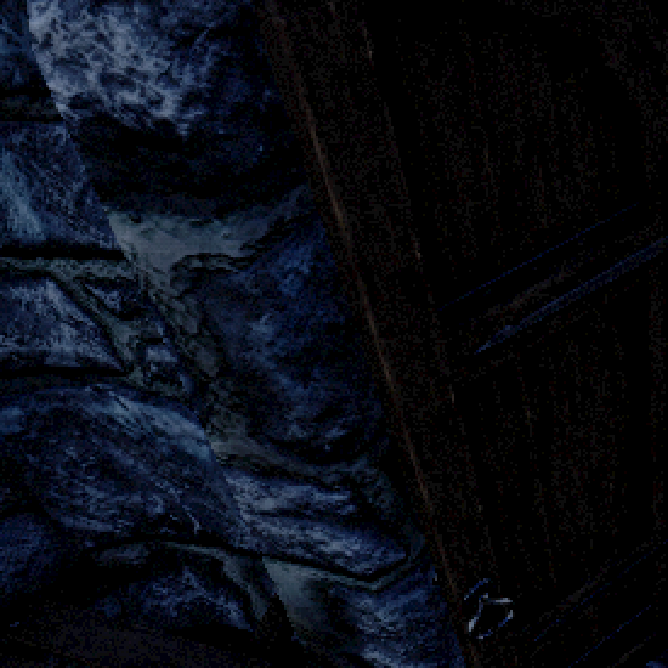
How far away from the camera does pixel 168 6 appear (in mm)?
1177

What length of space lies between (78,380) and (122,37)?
4.80 ft

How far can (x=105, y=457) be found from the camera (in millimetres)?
2758

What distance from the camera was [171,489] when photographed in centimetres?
273

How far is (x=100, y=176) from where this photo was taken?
1425 mm

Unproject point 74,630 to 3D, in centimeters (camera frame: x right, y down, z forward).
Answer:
(-85, 99, 282)

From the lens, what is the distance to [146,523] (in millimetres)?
2988

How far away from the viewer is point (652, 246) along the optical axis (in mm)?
1614

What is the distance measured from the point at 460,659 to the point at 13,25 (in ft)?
7.04

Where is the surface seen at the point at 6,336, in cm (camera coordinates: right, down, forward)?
(-93, 0, 244)

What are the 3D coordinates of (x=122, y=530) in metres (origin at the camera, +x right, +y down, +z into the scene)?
(-0.75, 0.71, 3.02)

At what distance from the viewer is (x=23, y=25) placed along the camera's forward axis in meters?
1.61

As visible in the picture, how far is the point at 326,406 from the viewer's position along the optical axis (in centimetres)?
169

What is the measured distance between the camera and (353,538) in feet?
6.38

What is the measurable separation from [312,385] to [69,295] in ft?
2.87
